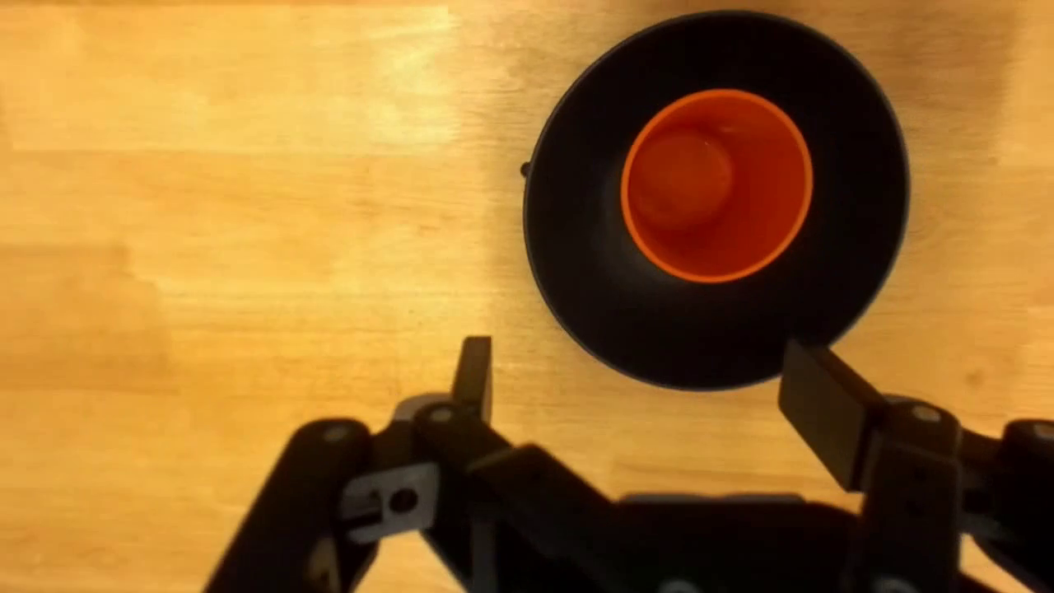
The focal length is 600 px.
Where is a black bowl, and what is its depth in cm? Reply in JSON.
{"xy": [693, 336], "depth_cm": 33.1}
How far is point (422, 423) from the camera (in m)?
0.114
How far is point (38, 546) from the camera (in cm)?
43.5
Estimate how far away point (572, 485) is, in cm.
9.0
